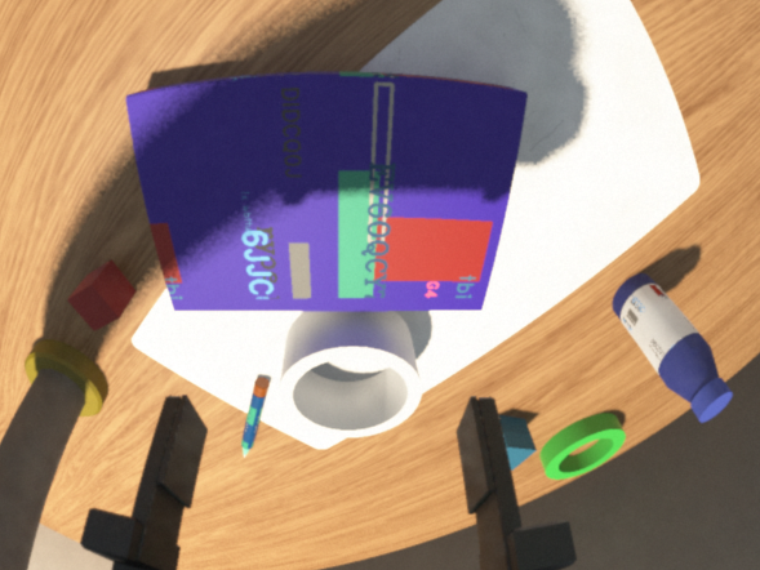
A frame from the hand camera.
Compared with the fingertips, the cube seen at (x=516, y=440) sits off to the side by seventeen centimetres to the right.
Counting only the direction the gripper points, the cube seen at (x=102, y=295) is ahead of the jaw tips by ten centimetres.
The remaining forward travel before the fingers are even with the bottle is seven centimetres.
